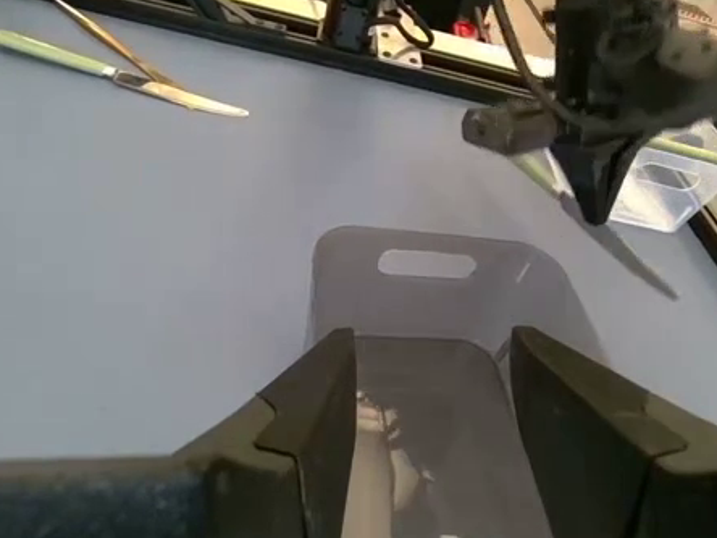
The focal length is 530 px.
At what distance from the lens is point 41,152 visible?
377mm

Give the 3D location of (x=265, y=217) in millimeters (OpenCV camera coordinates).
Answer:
(-66, -37, 381)

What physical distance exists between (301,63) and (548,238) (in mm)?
318

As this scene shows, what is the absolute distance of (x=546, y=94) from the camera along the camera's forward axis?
1.019ft

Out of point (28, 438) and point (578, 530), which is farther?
point (28, 438)

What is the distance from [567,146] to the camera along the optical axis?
31.7cm

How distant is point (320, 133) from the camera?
0.476 m

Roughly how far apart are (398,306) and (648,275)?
0.255 metres

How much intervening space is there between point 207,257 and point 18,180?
13.8 cm

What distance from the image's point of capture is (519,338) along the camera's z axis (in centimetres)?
9.9

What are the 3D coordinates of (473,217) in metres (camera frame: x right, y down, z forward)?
(0.097, -0.043, 0.438)

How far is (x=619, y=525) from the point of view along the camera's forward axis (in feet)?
0.215

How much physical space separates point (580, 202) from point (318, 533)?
350 mm

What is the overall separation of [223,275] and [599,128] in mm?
248

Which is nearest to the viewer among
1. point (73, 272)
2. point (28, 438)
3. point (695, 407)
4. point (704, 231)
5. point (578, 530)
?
point (578, 530)

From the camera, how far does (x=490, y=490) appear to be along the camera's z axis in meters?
0.272

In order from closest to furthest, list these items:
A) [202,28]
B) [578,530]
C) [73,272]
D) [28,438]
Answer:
1. [578,530]
2. [28,438]
3. [73,272]
4. [202,28]

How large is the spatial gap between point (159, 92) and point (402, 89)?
254 millimetres

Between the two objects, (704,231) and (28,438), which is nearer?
(28,438)

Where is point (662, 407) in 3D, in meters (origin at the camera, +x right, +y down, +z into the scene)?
(0.041, 0.019, 0.070)

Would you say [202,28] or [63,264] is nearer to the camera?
[63,264]

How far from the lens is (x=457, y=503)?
264 mm

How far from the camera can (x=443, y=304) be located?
0.314 metres
